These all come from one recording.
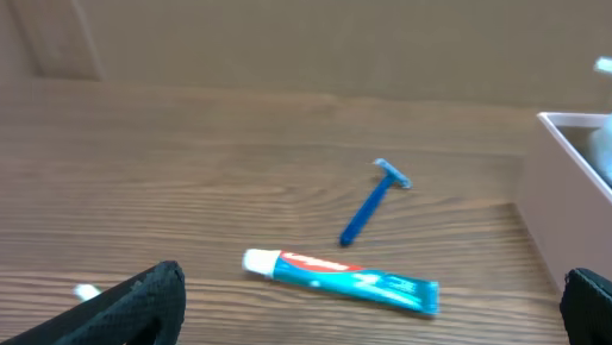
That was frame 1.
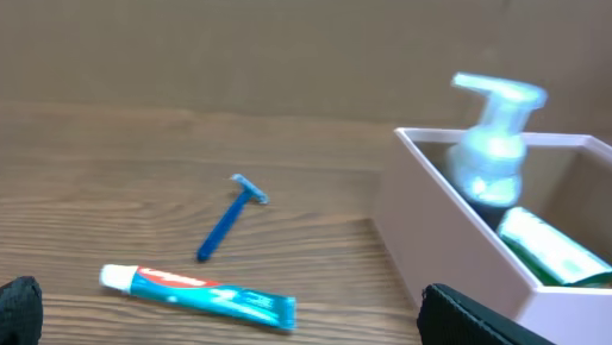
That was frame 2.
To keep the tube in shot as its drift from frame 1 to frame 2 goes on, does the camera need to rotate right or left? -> left
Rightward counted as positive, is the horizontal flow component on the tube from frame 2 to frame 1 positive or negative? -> positive
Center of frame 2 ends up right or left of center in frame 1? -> right
